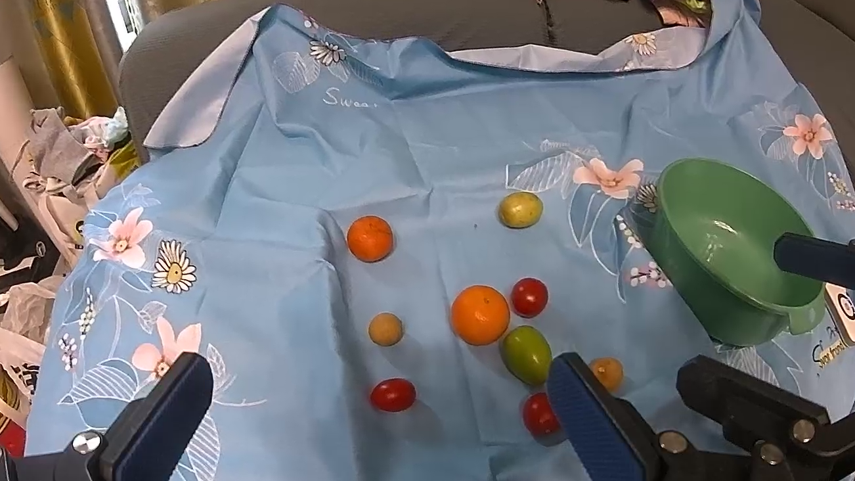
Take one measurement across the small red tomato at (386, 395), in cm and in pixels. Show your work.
True span ≈ 3.2 cm
Endpoints: (370, 395), (416, 395)
Apparent span = 416 − 370 = 46 px
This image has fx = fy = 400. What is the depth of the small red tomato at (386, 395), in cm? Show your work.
Distance = focal length × true span / apparent span = 400 × 3.2 / 46 = 27.8 cm
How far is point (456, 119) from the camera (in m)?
0.558
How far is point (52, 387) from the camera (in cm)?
28.3
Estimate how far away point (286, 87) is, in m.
0.564
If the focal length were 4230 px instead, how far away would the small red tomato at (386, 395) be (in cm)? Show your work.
Distance = focal length × true span / apparent span = 4230 × 3.2 / 46 = 294.3 cm
